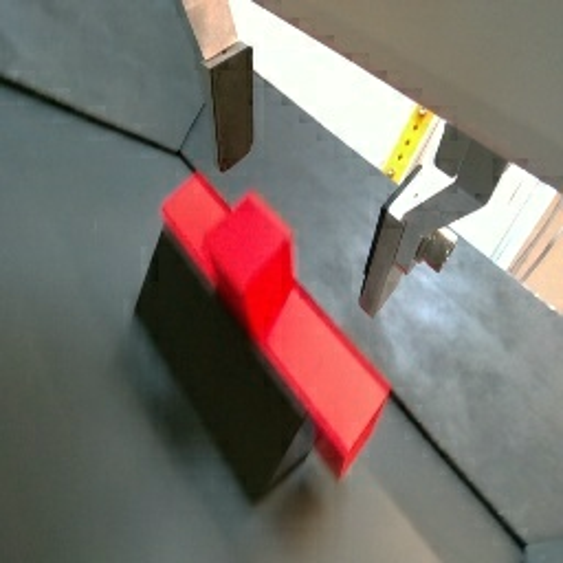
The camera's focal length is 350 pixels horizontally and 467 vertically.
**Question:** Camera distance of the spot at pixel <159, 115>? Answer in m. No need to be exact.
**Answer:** 0.50 m.

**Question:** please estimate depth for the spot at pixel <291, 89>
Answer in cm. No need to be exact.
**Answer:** 66 cm.

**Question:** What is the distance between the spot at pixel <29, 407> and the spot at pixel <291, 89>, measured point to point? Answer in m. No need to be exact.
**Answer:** 0.62 m.

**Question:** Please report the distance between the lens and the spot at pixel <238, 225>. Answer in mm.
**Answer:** 163 mm.

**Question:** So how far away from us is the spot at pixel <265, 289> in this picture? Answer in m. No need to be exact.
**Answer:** 0.16 m.

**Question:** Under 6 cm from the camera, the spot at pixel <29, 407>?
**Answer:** No.

